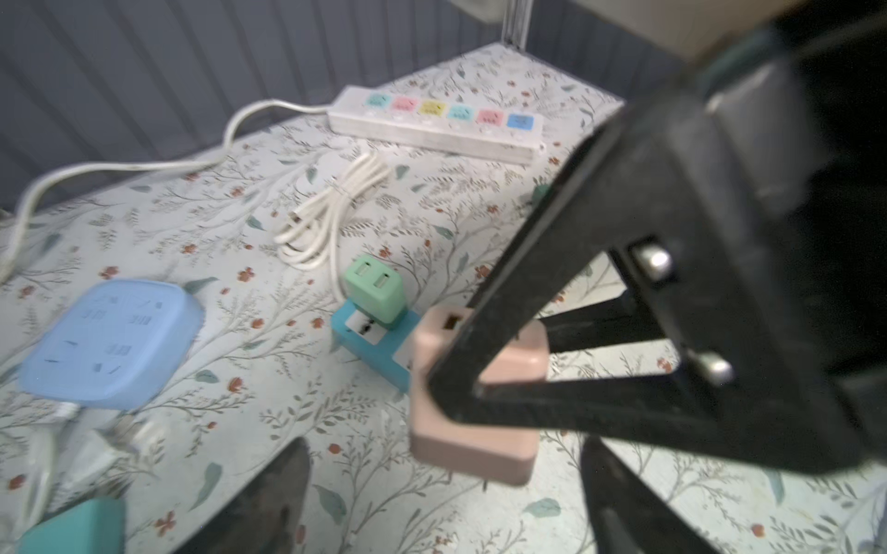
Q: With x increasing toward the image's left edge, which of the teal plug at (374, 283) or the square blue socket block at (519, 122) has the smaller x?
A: The square blue socket block
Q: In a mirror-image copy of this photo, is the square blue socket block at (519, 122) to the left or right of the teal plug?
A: Left
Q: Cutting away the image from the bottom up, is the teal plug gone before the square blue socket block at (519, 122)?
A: Yes
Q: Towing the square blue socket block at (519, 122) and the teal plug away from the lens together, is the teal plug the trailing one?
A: Yes
